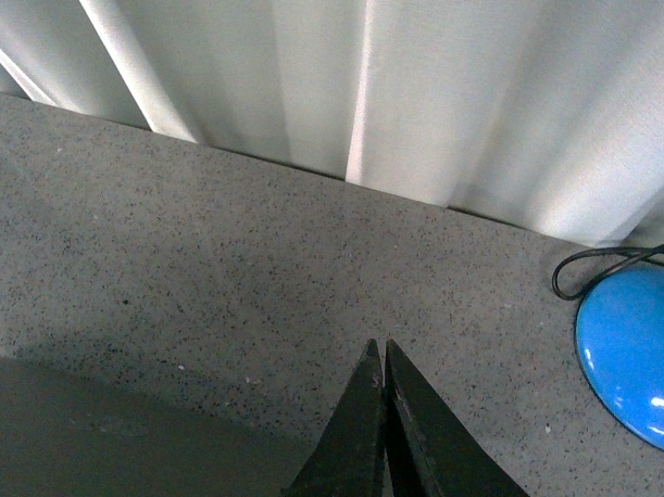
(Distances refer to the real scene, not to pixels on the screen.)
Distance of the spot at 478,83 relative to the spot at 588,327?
19.4 centimeters
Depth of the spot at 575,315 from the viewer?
32.9 centimeters
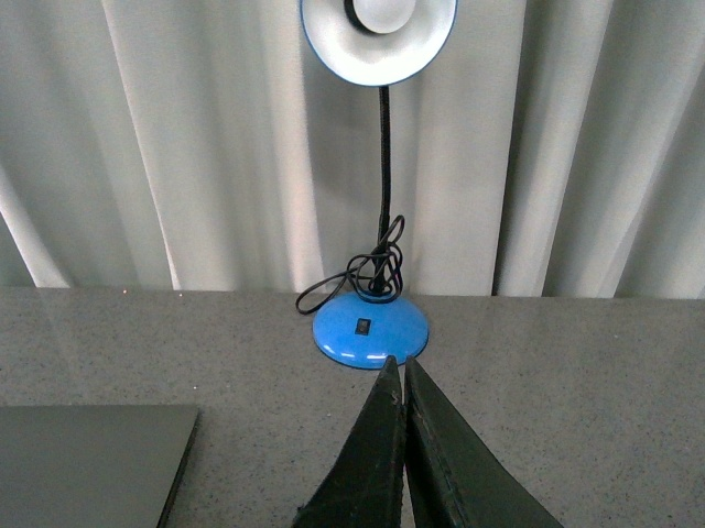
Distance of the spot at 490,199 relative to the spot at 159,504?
45.5 centimeters
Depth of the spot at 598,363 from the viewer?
49.4 centimeters
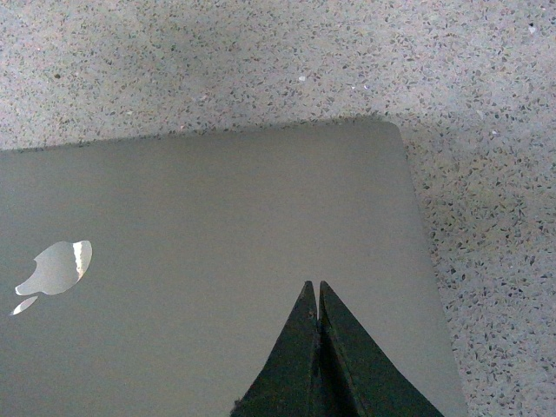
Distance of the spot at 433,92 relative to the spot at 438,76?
1.1 centimeters
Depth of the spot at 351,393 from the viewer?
6.5 centimeters
